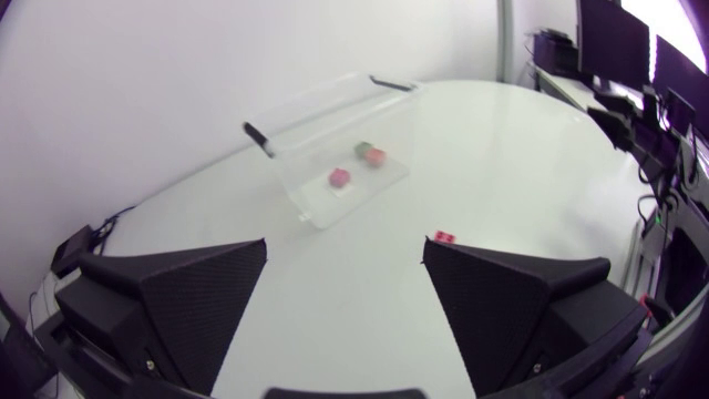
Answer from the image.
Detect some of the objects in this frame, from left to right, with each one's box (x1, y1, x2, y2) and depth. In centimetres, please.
1. clear plastic bin: [245, 74, 421, 228], 29.9 cm
2. pink ball: [329, 168, 350, 188], 39.2 cm
3. pink ball: [364, 149, 387, 167], 41.5 cm
4. small red block: [434, 231, 455, 244], 36.0 cm

